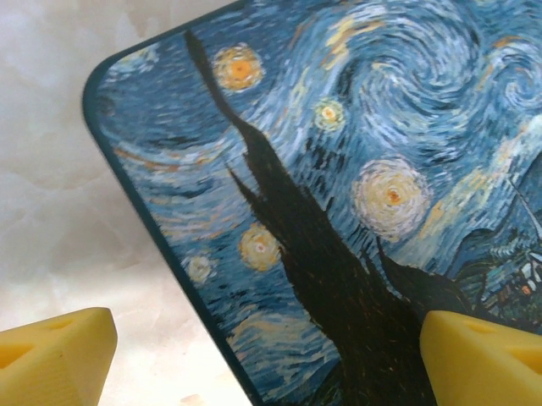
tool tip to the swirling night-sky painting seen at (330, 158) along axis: 0.017 m
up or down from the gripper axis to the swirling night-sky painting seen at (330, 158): up
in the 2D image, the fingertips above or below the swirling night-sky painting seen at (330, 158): below
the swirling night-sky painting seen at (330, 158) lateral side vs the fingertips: right
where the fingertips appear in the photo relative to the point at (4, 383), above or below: above
